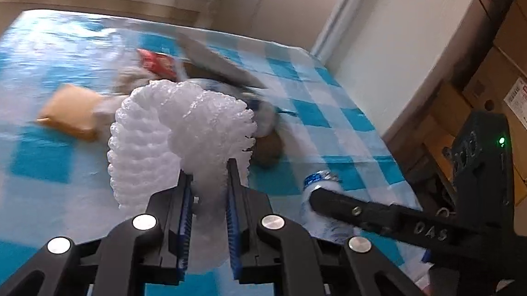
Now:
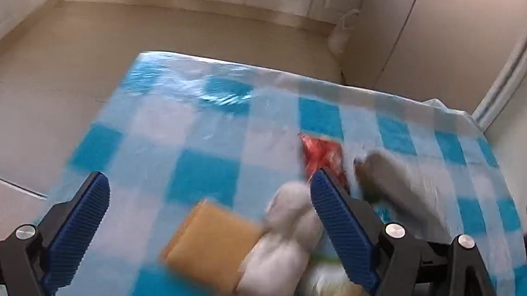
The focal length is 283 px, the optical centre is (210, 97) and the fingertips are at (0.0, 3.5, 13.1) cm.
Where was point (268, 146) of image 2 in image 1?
[117, 58]
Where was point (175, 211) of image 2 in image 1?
[47, 94]
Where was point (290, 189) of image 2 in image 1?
[128, 70]
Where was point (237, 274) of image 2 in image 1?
[90, 119]
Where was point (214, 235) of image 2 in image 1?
[73, 100]
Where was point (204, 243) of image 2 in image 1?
[66, 106]
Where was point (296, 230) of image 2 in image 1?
[130, 87]
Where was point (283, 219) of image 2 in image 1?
[121, 82]
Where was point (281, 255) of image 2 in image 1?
[119, 98]
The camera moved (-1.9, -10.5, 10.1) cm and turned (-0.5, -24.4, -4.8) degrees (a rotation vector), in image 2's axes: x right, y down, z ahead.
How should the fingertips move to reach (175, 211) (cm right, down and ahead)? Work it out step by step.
In image 1: (47, 94)
Lens distortion: too large to triangulate
Estimated depth: about 20.8 cm
Right of the camera: about -2.7 cm
Down from the camera: about 9.0 cm
Offset = (right, down, depth) - fingertips = (-2.7, 9.0, 20.8) - (0.0, 3.5, 13.1) = (-2.7, 5.5, 7.7) cm
Between the fingers? no
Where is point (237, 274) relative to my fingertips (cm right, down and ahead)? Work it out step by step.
In image 1: (90, 119)
Lens distortion: too large to triangulate
Estimated depth: about 16.4 cm
Right of the camera: about 1.8 cm
Down from the camera: about 12.0 cm
Offset = (right, down, depth) - fingertips = (1.8, 12.0, 16.4) - (0.0, 3.5, 13.1) = (1.8, 8.5, 3.3) cm
Between the fingers? no
